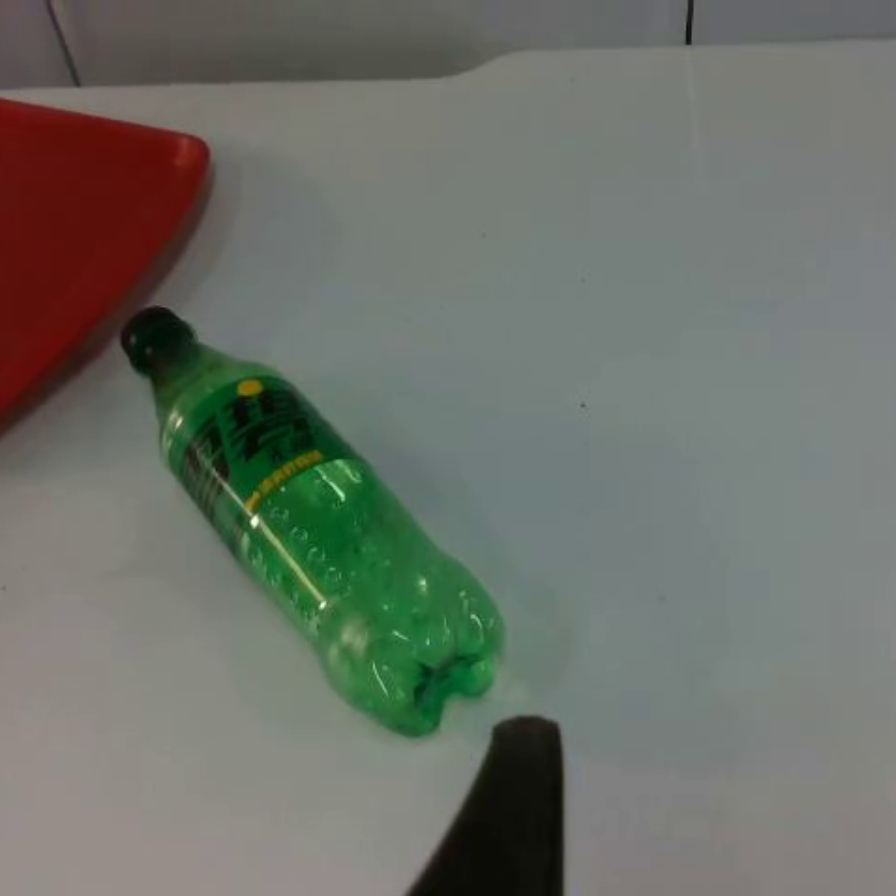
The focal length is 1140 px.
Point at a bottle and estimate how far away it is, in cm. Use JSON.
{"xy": [403, 628], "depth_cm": 40.8}
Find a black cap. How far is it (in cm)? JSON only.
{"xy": [152, 332], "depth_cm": 51.9}
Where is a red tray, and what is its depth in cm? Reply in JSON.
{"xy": [57, 205], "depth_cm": 63.3}
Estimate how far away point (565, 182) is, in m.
0.640
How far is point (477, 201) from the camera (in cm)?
63.2
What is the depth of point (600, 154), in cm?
65.5
